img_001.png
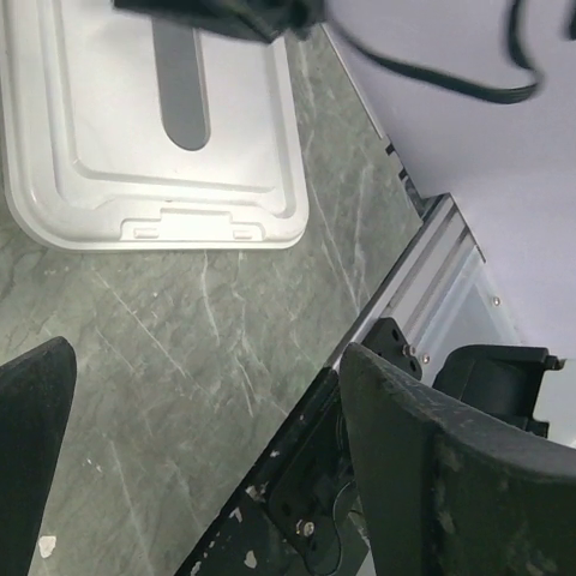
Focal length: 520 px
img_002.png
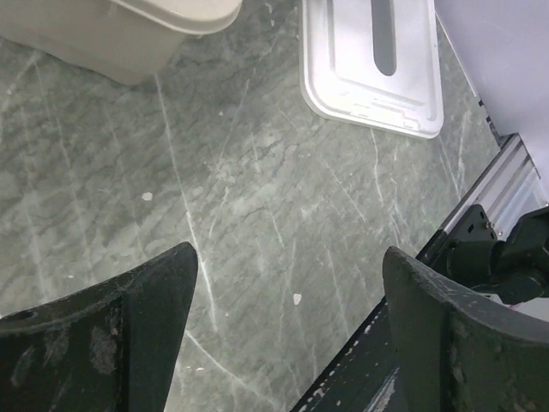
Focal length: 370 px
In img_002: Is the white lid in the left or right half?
right
